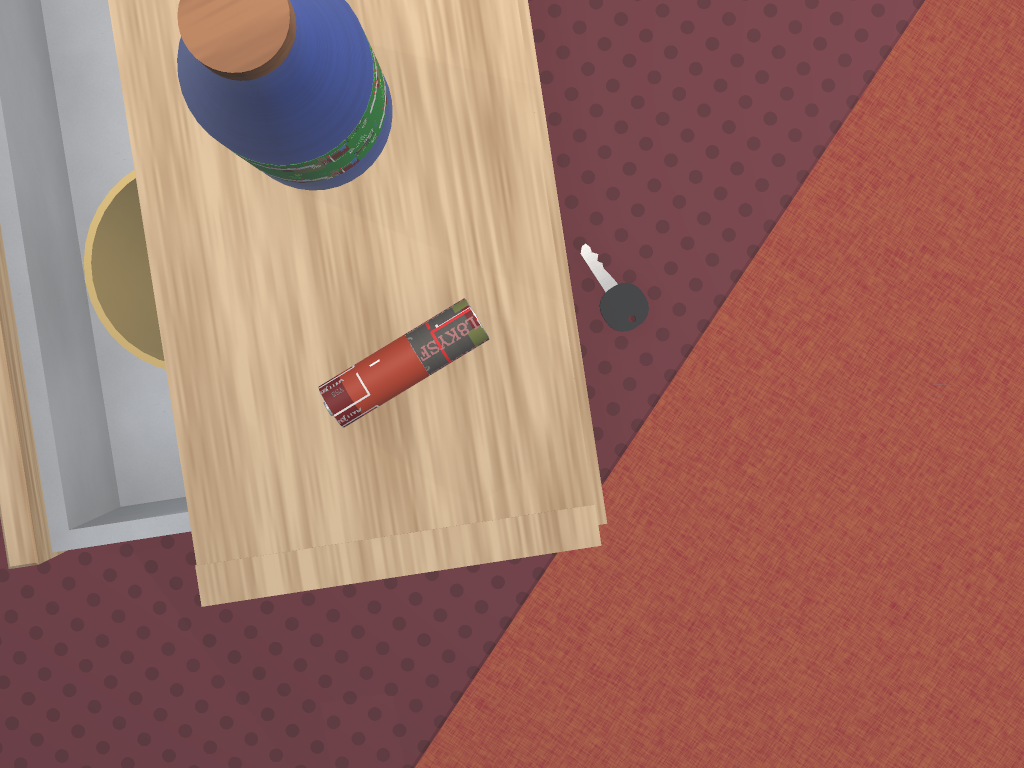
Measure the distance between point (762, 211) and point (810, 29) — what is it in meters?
0.102

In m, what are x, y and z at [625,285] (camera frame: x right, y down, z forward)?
(0.062, -0.054, 1.103)

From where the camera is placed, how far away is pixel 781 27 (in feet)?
3.621

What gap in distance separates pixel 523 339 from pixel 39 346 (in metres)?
0.200

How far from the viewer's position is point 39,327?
0.823m

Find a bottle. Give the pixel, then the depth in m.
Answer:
(286, 86), 0.589 m

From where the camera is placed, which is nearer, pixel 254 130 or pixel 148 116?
pixel 254 130

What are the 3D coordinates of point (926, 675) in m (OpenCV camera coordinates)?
(0.393, 0.276, 1.923)

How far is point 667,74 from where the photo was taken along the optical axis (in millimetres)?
1104

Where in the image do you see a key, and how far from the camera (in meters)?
(617, 297), 1.103 meters

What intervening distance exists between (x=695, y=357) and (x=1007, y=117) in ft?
1.215

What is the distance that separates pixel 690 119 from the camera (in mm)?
1105

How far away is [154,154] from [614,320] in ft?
1.267

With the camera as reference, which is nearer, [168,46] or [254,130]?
[254,130]

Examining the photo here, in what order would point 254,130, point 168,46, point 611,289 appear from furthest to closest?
point 611,289
point 168,46
point 254,130

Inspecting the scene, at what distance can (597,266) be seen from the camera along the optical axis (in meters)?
1.103

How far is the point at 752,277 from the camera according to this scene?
1913 millimetres

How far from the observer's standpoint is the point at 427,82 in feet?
2.534

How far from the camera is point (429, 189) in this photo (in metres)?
0.773
